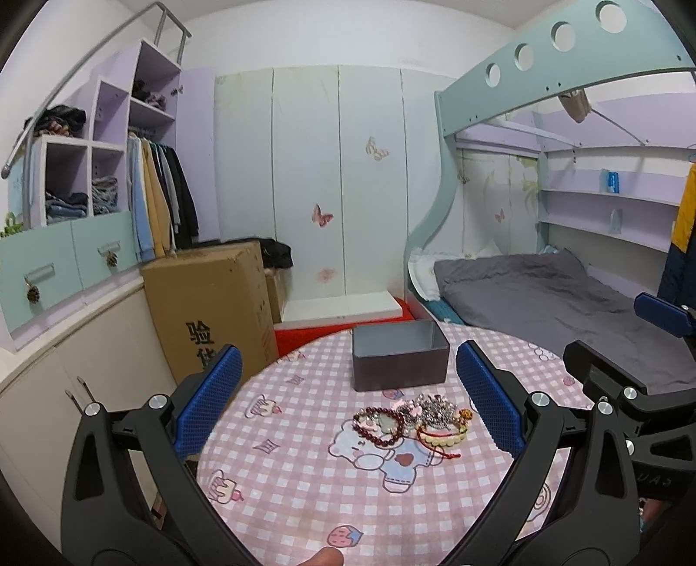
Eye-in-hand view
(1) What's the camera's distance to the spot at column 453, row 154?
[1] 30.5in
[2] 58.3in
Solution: [2]
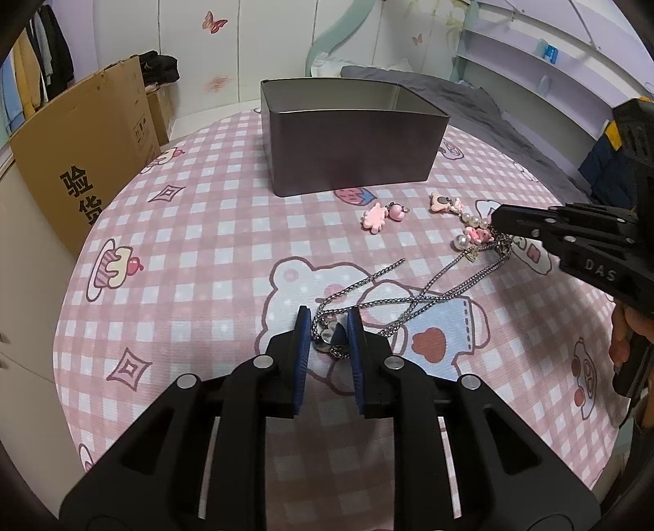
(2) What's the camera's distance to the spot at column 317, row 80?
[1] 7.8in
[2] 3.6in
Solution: [1]
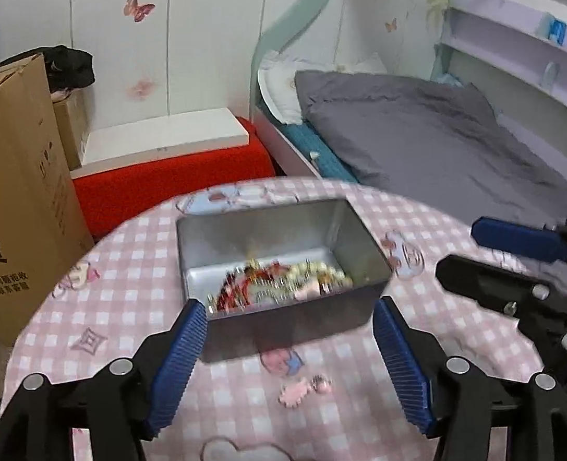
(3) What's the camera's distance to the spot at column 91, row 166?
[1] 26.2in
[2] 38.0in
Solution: [2]
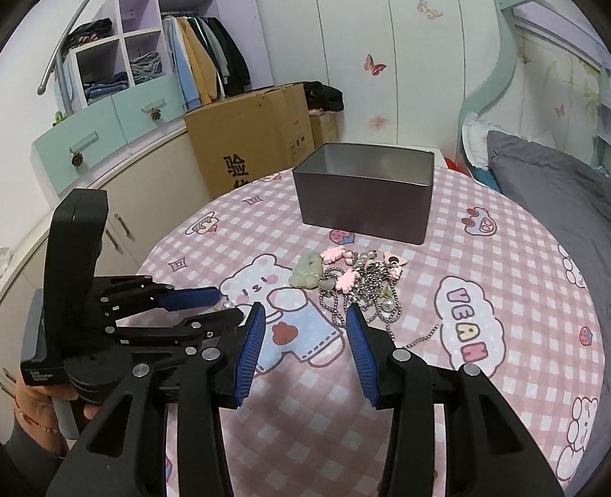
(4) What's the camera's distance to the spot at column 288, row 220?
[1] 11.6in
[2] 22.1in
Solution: [1]
